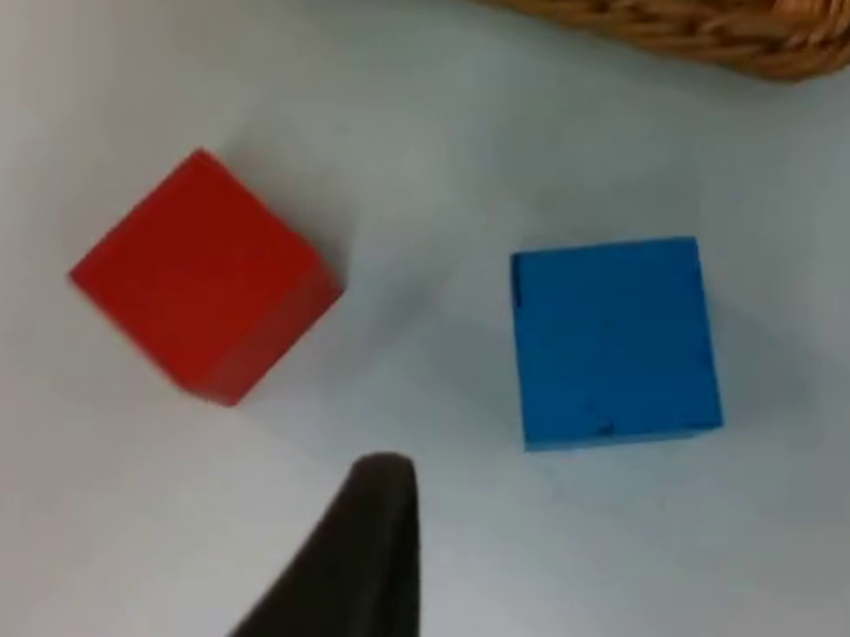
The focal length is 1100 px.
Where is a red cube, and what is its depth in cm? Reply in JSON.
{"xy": [201, 274], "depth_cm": 28.5}
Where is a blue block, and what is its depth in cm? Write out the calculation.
Pixel: (615, 348)
Edges: (606, 244), (624, 439)
Span in the image = √((624 - 606)² + (439 - 244)²) = 196 px
True span ≈ 5.0 cm
Distance from the camera = focal length × true span / span in the image = 1100 × 5.0 / 196 = 28.1 cm
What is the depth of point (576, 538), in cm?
31.1
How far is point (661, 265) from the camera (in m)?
0.284
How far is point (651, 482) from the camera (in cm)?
31.5
